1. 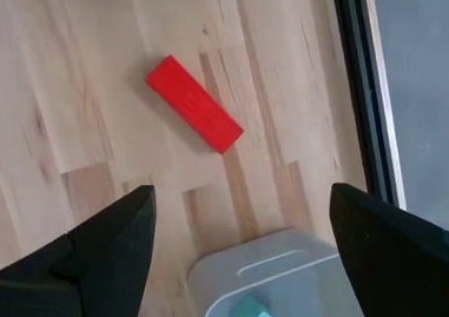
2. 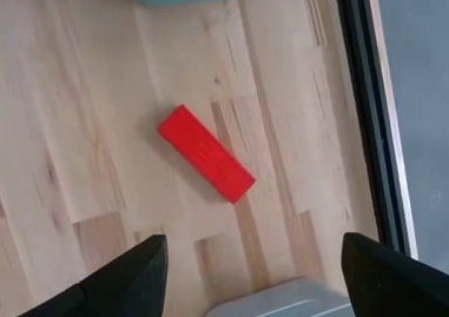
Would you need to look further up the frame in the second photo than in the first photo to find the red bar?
no
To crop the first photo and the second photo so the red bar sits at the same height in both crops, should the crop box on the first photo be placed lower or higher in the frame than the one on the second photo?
higher
